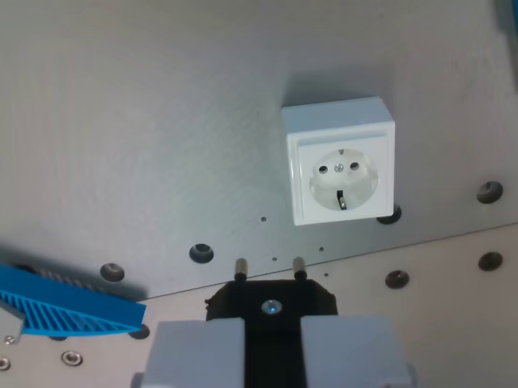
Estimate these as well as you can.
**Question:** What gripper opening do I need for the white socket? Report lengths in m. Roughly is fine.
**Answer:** 0.06

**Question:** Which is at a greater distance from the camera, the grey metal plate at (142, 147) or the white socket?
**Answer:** grey metal plate

